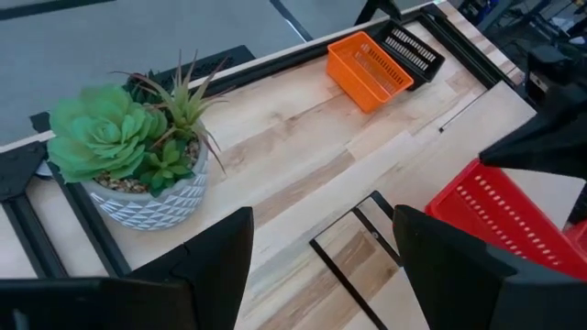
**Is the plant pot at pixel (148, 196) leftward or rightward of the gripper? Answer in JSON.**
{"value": "left"}

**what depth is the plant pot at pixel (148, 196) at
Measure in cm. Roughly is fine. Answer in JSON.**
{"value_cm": 28}

